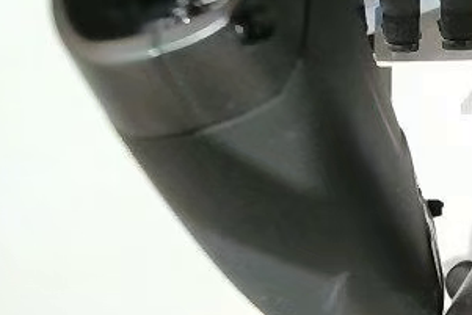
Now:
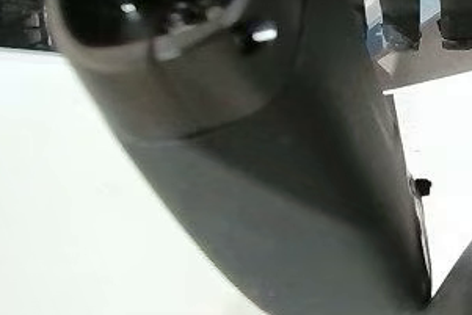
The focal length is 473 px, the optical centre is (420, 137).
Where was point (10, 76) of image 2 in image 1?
out of view
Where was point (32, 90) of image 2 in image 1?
out of view
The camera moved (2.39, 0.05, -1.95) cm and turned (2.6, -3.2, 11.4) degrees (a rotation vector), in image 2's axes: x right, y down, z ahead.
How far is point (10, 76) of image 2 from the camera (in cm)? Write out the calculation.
Same point in image 1: out of view, so can't triangulate
Estimated depth ≈ 29.3 cm
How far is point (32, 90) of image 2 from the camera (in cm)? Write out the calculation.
Same point in image 1: out of view, so can't triangulate
Estimated depth ≈ 30.2 cm
